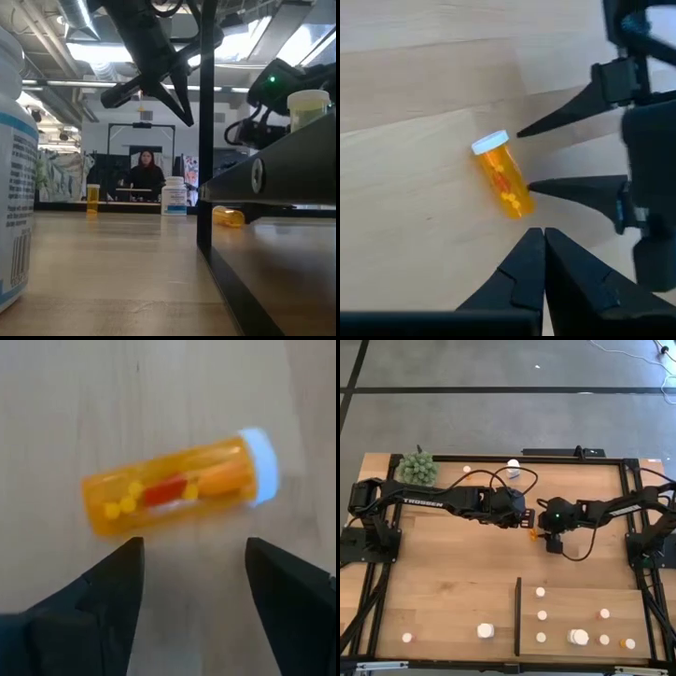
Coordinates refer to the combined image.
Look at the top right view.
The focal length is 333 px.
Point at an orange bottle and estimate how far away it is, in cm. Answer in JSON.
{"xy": [506, 186], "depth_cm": 24.7}
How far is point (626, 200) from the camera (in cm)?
21.8
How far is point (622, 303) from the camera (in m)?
0.060
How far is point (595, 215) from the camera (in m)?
0.307
